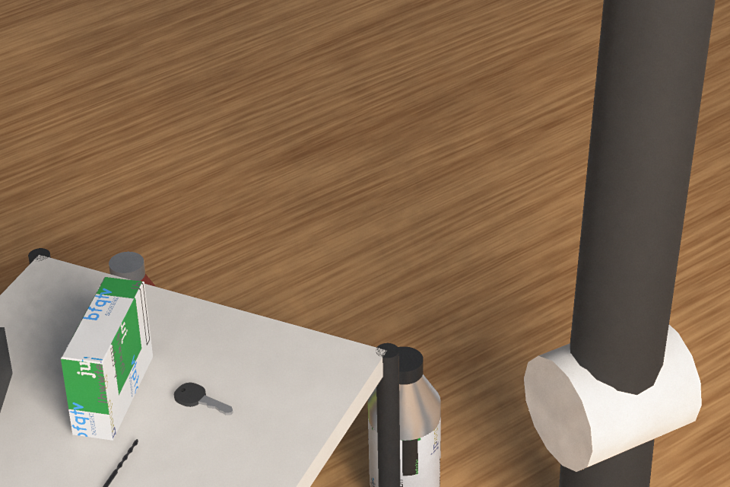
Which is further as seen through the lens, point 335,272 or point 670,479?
point 335,272

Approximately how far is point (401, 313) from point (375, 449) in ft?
0.847

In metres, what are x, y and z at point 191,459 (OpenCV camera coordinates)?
(-0.116, 0.144, 1.229)

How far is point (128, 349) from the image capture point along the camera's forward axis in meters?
1.255

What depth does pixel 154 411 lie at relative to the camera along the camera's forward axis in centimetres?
126.7

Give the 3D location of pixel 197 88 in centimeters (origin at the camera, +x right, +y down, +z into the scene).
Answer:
(-18.3, -16.9, 200.1)

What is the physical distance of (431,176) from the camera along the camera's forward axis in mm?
1860

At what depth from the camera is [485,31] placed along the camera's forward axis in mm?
2086

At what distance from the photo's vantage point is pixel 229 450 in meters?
1.234

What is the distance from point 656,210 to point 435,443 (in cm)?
34.7

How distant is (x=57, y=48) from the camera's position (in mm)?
2075

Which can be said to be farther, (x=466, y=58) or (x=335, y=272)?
(x=466, y=58)

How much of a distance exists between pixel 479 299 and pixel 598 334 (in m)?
0.451

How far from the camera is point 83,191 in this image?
6.072 ft

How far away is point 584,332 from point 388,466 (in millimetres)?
202

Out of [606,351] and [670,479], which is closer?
[606,351]

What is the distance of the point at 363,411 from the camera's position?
5.187 feet

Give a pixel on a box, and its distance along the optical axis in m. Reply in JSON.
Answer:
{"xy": [107, 358], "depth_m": 1.212}
